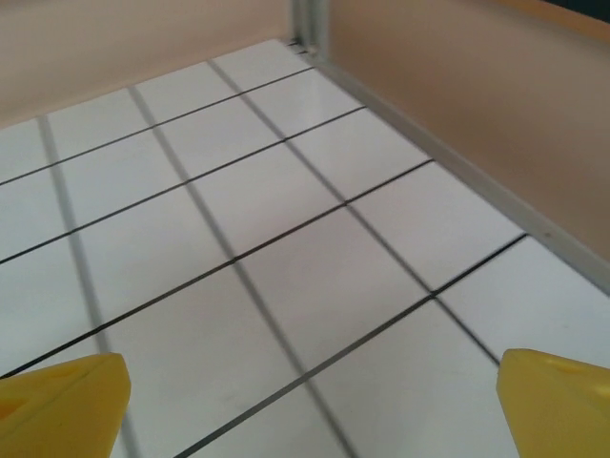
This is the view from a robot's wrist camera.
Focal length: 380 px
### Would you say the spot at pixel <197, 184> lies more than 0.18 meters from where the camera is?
yes

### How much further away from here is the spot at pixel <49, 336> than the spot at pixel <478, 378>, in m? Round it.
That's about 0.03 meters.

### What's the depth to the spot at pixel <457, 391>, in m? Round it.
I'd estimate 0.21 meters.

